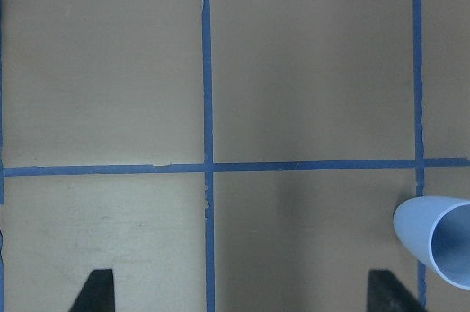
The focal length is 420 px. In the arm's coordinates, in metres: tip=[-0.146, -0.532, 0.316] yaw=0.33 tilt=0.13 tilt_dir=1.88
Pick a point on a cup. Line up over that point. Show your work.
Cup: pixel (446, 231)
Going straight down, the gripper lands at: (216, 187)
Offset right in the picture ≈ 0.257 m
Offset up in the picture ≈ -0.051 m
Picture right, in the arm's axes = (cos(yaw), sin(yaw)) = (cos(0.33), sin(0.33)) = (0.946, 0.324)
Picture up, in the arm's axes = (-sin(yaw), cos(yaw)) = (-0.324, 0.946)
Move = offset right × picture right + offset up × picture up = 0.257 × (0.946, 0.324) + (-0.051) × (-0.324, 0.946) = (0.260, 0.035) m
Target = tip + move = (-0.146, -0.532) + (0.260, 0.035) = (0.114, -0.497) m
Distance to move = √(0.260² + 0.035²) = 0.262 m
Already lined up (within 0.02 m)? 0.262 ≥ 0.02, so no
